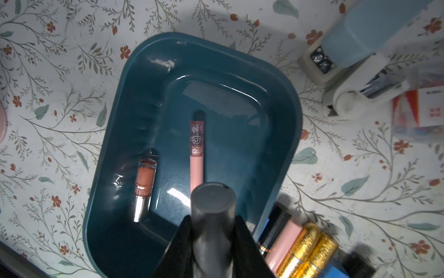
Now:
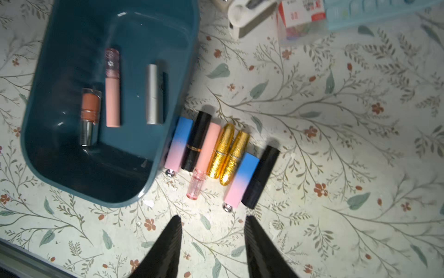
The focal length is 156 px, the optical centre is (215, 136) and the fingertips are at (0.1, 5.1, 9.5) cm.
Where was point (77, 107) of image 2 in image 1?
[132, 180]
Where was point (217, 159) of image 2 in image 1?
[292, 265]
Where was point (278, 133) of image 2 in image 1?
[374, 241]
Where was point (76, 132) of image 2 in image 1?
[129, 205]
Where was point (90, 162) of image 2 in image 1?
[144, 241]
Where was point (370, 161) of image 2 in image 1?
out of view
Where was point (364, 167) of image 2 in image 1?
out of view
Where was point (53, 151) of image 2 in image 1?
[108, 236]
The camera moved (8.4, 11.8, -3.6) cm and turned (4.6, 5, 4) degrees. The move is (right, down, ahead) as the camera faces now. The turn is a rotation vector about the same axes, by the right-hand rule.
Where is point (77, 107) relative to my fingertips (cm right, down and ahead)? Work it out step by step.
Same point in image 1: (132, 180)
Lens distortion: small
Corrected for the turn = (132, 180) rotated by (-4.6, -5, -4) degrees = (115, 203)
Shift in y = 203 - 107 = 96 px
Pixels from centre = 203 - 136 = 67 px
Depth = (focal length × move down - pixels from centre × move ahead) / shift = (156 × 11.8 - 67 × (-3.6)) / 96 = (1840.8 - (-241.2)) / 96 = 2082 / 96 = 21.7 cm
Right of the camera ≈ -19.1 cm
Down from the camera ≈ -3.7 cm
From the fingertips = (right, down, depth) - fingertips = (-19.1, -3.7, 21.7) - (0.1, 5.1, 9.5) = (-19.2, -8.8, 12.2) cm
Between the fingers? no
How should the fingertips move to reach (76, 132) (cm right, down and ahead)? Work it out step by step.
Same point in image 1: (129, 205)
Lens distortion: small
Corrected for the turn = (129, 205) rotated by (-4.6, -5, -4) degrees = (112, 232)
Shift in y = 232 - 132 = 100 px
Pixels from centre = 232 - 136 = 96 px
Depth = (focal length × move down - pixels from centre × move ahead) / shift = (156 × 11.8 - 96 × (-3.6)) / 100 = (1840.8 - (-345.6)) / 100 = 2186.4 / 100 = 21.9 cm
Right of the camera ≈ -19.4 cm
Down from the camera ≈ -0.4 cm
From the fingertips = (right, down, depth) - fingertips = (-19.4, -0.4, 21.9) - (0.1, 5.1, 9.5) = (-19.5, -5.5, 12.4) cm
Between the fingers? no
